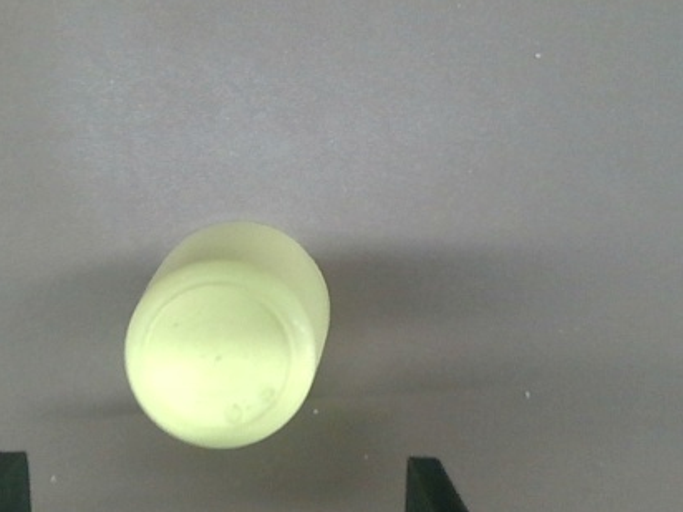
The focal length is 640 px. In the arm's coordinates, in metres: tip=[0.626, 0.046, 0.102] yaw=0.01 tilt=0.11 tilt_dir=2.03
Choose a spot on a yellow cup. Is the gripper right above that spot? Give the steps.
Yellow cup: at (226, 332)
Going straight down, the gripper lands at: (232, 441)
Gap right in the image ≈ -0.001 m
Gap up in the image ≈ 0.033 m
Image right, in the arm's axes = (cos(yaw), sin(yaw)) = (cos(0.01), sin(0.01)) = (1.000, 0.010)
Image up, in the arm's axes = (-sin(yaw), cos(yaw)) = (-0.010, 1.000)
Move = gap right · image right + gap up · image up = -0.001 · (1.000, 0.010) + 0.033 · (-0.010, 1.000) = (-0.001, 0.033) m
New position = tip + move = (0.626, 0.046) + (-0.001, 0.033) = (0.625, 0.079) m
Length of the move = √((-0.001)² + 0.033²) = 0.033 m
Lined up (within 0.02 m)? 0.033 ≥ 0.02, so no
